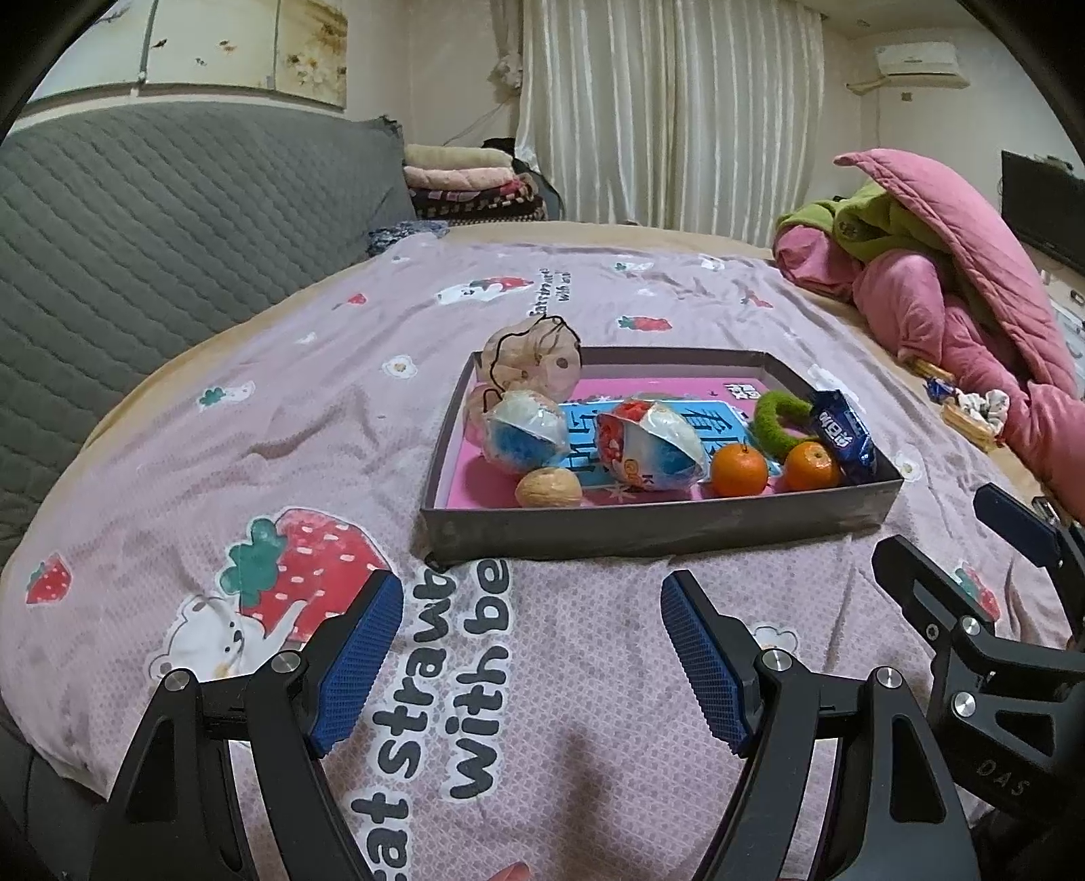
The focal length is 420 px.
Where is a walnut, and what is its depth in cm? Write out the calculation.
Position in the image: (548, 488)
Edges: (516, 488), (581, 487)
Span in the image = √((581 - 516)² + (488 - 487)²) = 65 px
True span ≈ 3.5 cm
Distance = focal length · true span / span in the image = 420 · 3.5 / 65 = 22.6 cm
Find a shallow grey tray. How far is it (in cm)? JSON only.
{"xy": [650, 533], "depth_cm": 20.7}
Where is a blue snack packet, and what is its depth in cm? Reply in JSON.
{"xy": [841, 430], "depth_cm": 21.4}
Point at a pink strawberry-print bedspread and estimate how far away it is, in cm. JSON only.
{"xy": [270, 441], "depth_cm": 30.0}
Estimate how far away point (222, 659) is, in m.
0.156
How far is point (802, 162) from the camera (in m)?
1.956
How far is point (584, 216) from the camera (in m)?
2.456
